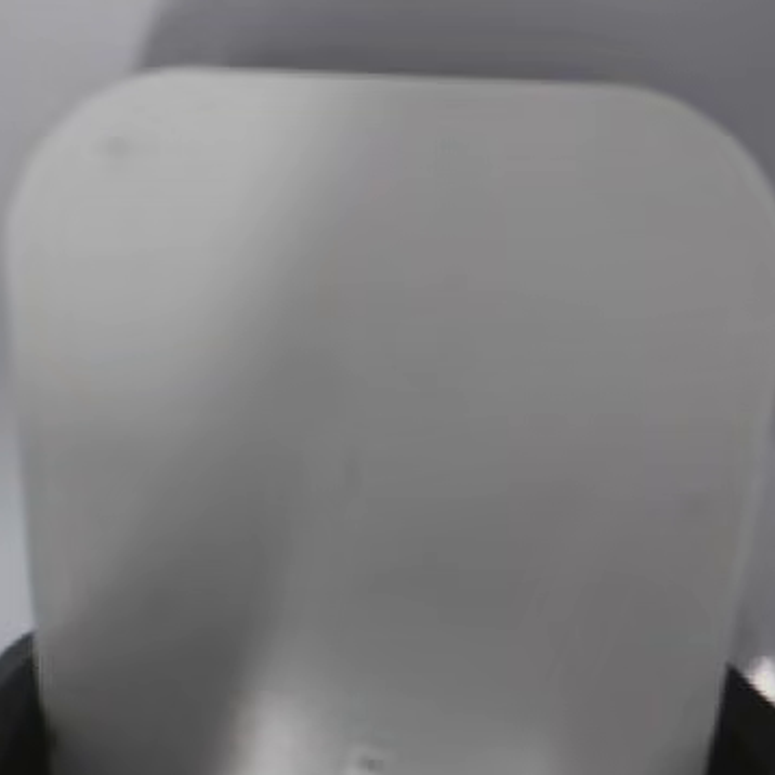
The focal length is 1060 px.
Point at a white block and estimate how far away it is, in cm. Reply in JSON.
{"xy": [390, 494], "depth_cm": 9.5}
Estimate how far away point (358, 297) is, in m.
0.09
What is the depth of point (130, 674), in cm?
10.1
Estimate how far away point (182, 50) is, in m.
0.10
